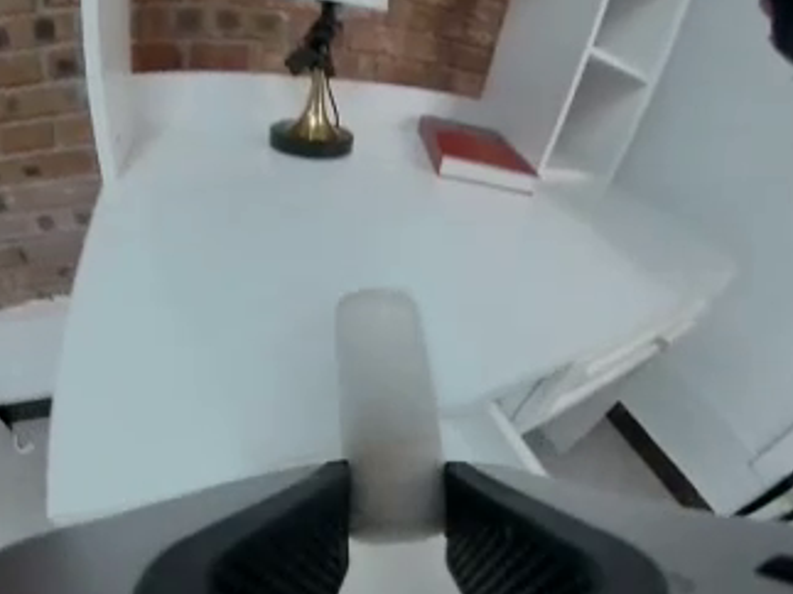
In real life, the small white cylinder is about 8.4 cm long.
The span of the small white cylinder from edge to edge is 3.3 cm.
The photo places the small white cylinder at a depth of 11.8 cm.
